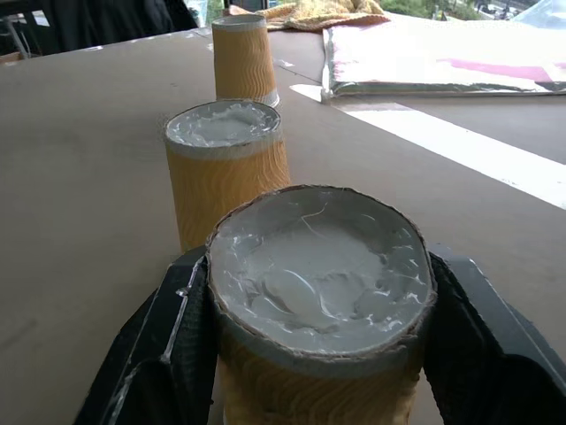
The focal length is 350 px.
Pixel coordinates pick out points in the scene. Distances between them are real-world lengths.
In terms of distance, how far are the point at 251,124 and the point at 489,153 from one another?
221 mm

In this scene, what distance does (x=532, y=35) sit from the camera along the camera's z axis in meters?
0.495

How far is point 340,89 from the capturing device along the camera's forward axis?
0.383 meters

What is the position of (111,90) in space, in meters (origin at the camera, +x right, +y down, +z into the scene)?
(-0.212, -0.154, 0.441)

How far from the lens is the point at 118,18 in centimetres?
103.1

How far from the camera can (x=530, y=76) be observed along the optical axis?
0.386 metres

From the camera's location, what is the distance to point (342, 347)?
65 millimetres

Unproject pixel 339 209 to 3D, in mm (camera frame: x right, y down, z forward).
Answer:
(17, -1, 96)

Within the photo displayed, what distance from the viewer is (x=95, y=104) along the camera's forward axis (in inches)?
15.95

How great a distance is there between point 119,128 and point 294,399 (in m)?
0.348

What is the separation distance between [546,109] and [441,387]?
376 millimetres

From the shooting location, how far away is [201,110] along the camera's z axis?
0.560 feet

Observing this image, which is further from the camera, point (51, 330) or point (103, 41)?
point (103, 41)

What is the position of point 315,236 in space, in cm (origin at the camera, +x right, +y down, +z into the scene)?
(1.0, 0.6, 9.1)

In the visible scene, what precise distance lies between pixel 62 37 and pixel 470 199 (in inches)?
44.76

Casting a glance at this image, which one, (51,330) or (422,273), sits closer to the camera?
(422,273)

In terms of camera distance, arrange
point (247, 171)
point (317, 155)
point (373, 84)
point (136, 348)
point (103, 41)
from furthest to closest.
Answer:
point (103, 41) → point (373, 84) → point (317, 155) → point (247, 171) → point (136, 348)

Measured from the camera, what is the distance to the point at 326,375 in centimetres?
6.5

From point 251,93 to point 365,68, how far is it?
0.160 meters

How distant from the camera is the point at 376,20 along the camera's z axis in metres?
0.597

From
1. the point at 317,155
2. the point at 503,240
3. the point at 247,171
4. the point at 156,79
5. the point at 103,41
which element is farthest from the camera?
the point at 103,41

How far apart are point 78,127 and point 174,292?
1.166 ft

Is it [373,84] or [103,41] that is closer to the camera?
[373,84]
